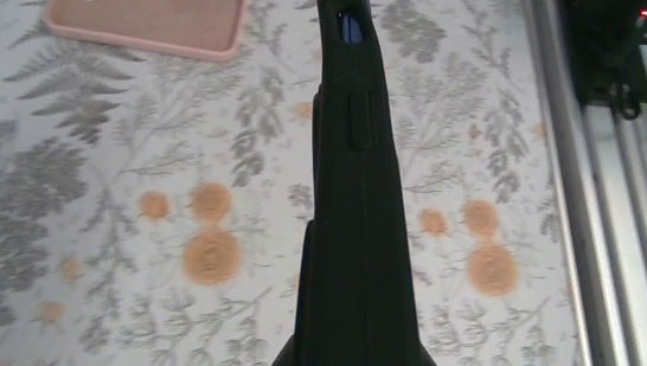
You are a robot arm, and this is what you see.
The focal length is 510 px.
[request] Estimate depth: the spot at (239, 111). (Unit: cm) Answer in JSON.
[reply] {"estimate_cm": 40.4}
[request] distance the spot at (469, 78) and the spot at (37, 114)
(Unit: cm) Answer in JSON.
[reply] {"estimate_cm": 34.7}
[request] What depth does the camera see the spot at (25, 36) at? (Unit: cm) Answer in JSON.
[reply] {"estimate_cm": 40.8}
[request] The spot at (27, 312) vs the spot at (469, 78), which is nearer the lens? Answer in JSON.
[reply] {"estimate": "spot at (27, 312)"}
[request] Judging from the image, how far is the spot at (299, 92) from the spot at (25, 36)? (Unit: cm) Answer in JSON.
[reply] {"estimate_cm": 21.9}
